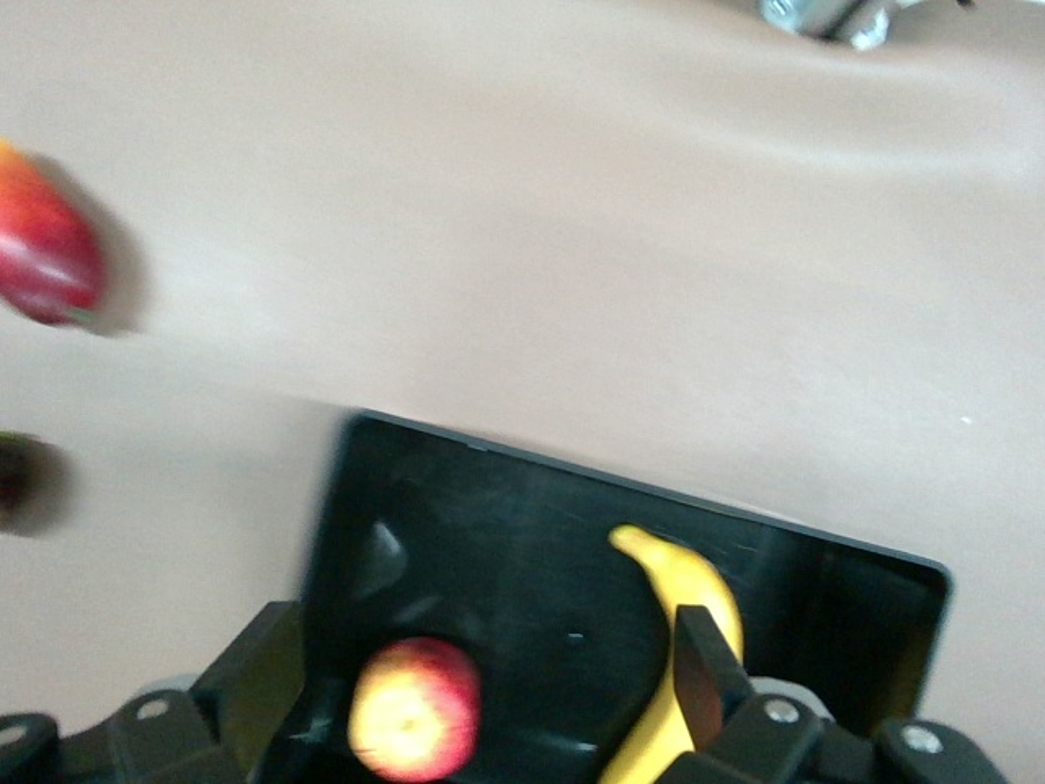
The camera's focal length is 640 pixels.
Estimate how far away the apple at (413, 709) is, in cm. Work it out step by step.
Actual span ≈ 7.1 cm
Edges: (351, 706), (478, 714)
Apparent span = √((478 - 351)² + (714 - 706)²) = 127 px
Depth = focal length × actual span / apparent span = 640 × 7.1 / 127 = 35.8 cm
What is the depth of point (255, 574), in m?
0.41
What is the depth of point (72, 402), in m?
0.40
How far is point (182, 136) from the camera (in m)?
0.40
